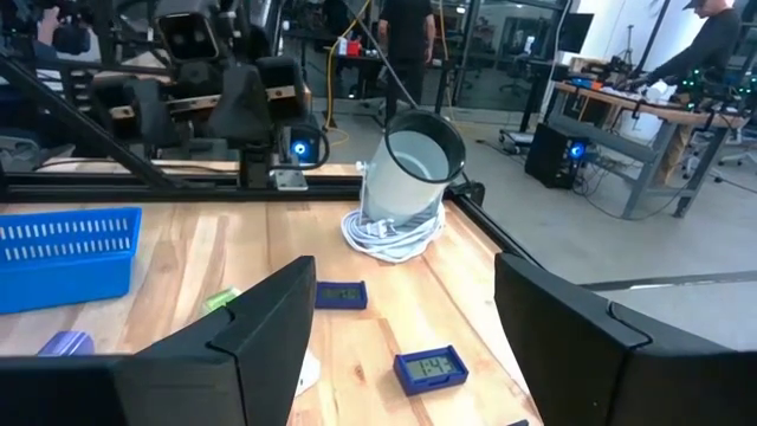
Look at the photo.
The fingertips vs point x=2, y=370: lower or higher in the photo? Higher
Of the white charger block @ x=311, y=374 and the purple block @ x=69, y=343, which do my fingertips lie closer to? The white charger block
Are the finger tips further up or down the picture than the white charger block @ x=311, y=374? Up
